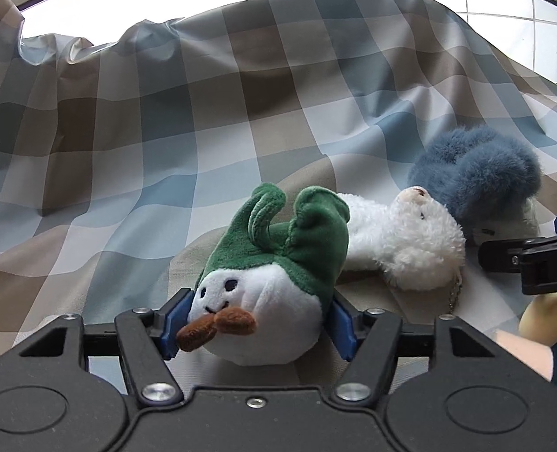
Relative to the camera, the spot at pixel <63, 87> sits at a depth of 0.293 meters.
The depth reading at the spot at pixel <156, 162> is 0.337 meters.
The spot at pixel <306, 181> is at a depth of 0.247 meters.
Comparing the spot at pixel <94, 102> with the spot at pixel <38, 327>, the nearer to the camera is the spot at pixel <38, 327>.
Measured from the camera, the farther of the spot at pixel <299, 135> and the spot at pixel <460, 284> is the spot at pixel <299, 135>.
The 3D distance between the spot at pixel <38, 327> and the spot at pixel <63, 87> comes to 0.276 meters.
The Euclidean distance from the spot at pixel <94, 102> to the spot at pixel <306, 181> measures 0.261 meters.
